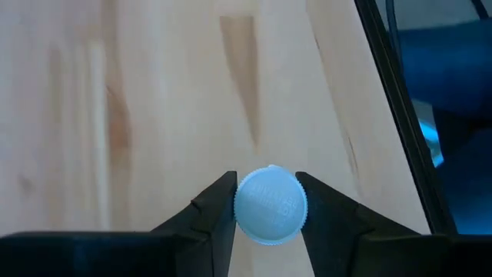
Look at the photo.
Quick one: is the pale ribbed cap under 1 centimetre wide? Return a boolean.
=> false
For this image, determine the depth of the pale ribbed cap. (in centimetres) Reply in plain English.
=> 8.5 centimetres from the camera.
